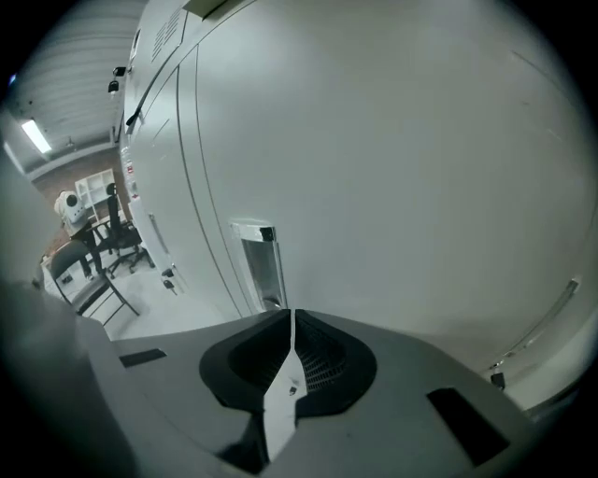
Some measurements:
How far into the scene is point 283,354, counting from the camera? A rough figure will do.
around 93 mm
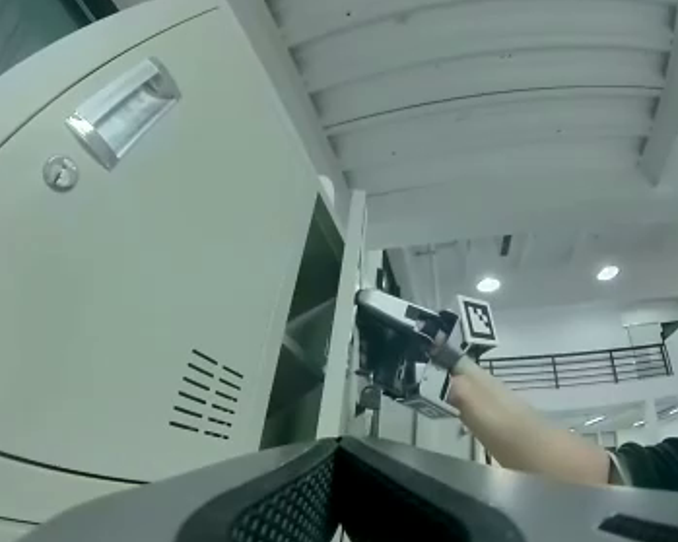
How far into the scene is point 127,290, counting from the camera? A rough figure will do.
around 160 mm
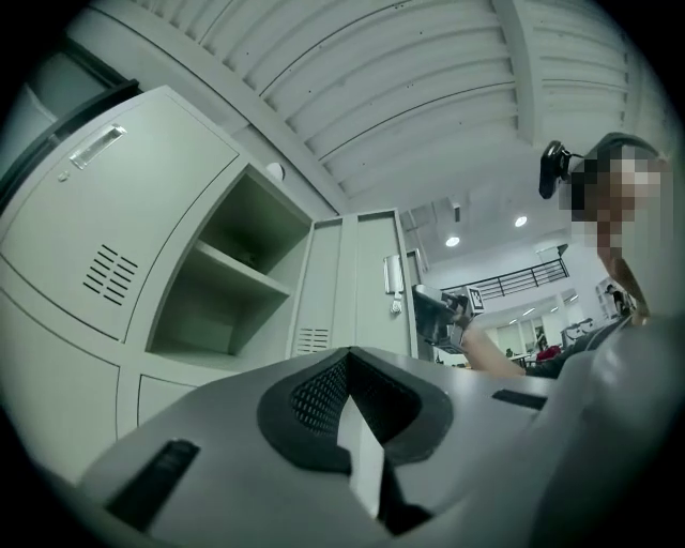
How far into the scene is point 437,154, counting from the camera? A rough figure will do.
around 1100 mm
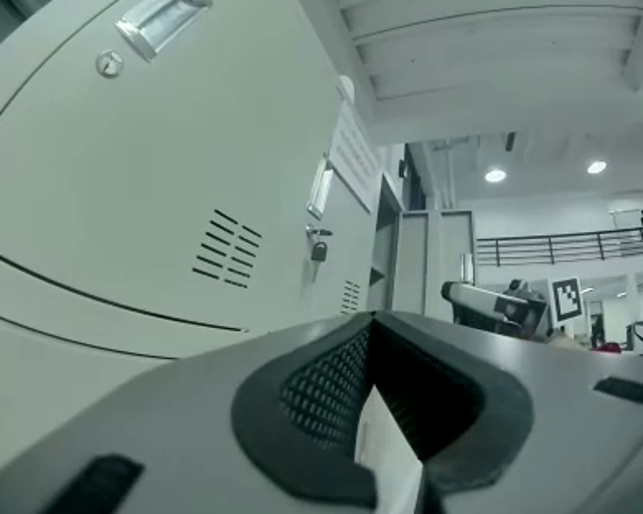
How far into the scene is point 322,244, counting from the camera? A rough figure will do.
around 333 mm
